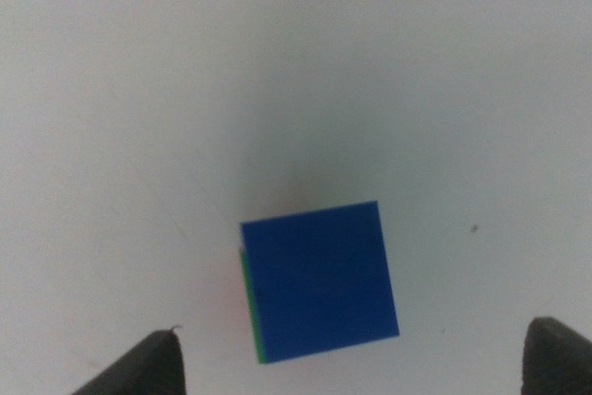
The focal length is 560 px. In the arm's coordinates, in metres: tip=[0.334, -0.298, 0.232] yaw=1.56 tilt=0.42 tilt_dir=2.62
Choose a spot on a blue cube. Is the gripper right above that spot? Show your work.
Blue cube: at (320, 280)
Spot straight below the gripper: (308, 320)
Offset right in the image ≈ 0.004 m
Offset up in the image ≈ 0.013 m
Image right, in the arm's axes = (cos(yaw), sin(yaw)) = (cos(1.56), sin(1.56)) = (0.011, 1.000)
Image up, in the arm's axes = (-sin(yaw), cos(yaw)) = (-1.000, 0.011)
Move = offset right × image right + offset up × image up = 0.004 × (0.011, 1.000) + 0.013 × (-1.000, 0.011) = (-0.013, 0.004) m
Goal = tip + move = (0.334, -0.298) + (-0.013, 0.004) = (0.321, -0.294) m
Distance to move = √((-0.013)² + 0.004²) = 0.014 m
Lined up (within 0.02 m)? 0.014 < 0.02, so yes
